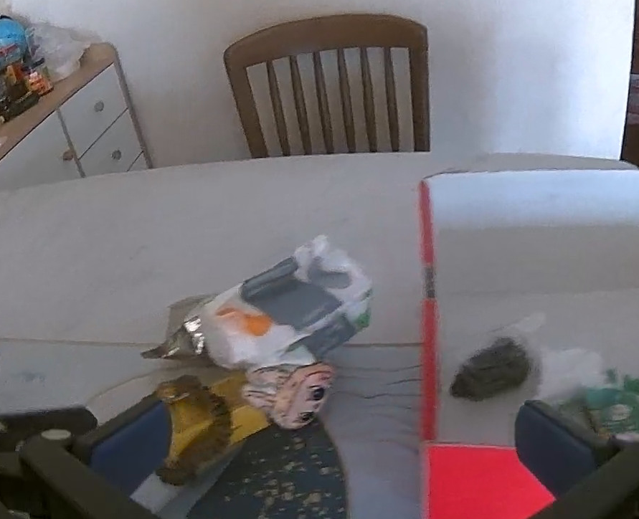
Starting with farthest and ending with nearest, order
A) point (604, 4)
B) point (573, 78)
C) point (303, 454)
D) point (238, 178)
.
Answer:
point (573, 78) → point (604, 4) → point (238, 178) → point (303, 454)

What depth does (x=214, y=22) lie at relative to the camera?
1085 millimetres

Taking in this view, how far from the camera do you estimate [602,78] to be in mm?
1048

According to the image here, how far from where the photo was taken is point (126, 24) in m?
1.096

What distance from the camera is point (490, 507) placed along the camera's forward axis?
0.208m

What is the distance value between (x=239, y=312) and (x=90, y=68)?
103.4 centimetres

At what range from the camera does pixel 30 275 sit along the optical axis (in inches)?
19.96

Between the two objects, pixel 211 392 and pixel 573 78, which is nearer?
pixel 211 392

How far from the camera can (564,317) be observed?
0.353 metres

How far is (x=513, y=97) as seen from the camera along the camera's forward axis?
1.115 meters

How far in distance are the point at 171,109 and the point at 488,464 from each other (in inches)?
47.72

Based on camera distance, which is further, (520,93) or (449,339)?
(520,93)

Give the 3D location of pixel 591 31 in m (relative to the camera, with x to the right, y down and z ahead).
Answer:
(0.585, -0.504, 0.983)

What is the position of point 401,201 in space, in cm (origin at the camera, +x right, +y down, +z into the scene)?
(7.7, -5.6, 50.2)

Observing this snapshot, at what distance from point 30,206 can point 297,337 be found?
51.6cm

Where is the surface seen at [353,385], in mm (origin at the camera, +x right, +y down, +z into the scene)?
(22, 82, 342)

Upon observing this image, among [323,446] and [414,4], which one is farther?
[414,4]

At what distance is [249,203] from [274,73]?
65.0 centimetres

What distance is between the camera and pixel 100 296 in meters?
0.459

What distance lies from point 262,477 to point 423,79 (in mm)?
923

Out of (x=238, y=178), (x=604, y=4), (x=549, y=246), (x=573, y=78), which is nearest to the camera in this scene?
(x=549, y=246)

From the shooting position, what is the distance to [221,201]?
0.552m

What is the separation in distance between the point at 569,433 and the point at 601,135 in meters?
1.261
